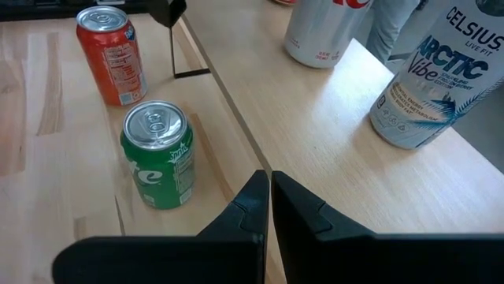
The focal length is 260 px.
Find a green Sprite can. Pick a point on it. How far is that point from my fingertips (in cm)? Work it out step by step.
Where the fingertips would meet: pixel (274, 183), depth ≈ 10.9 cm
Green Sprite can: pixel (158, 154), depth ≈ 21.0 cm
Ahead = object depth − fingertip depth = 21.0 − 10.9 = 10.1 cm
Right of the fingertips ≈ -8.5 cm
Down from the fingertips ≈ -0.6 cm
Straight-line distance = √(ahead² + right² + down²) = √(10.1² + (-8.5)² + (-0.6)²) = 13.2 cm
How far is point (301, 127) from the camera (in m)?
0.217
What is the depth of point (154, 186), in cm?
24.4
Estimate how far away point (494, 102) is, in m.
2.052
